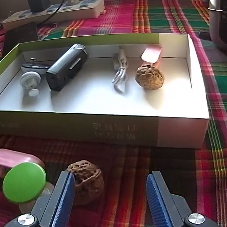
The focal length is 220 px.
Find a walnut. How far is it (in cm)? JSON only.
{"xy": [86, 180], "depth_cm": 14.0}
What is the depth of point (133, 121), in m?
0.161
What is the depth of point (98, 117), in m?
0.165
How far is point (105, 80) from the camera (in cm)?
25.2
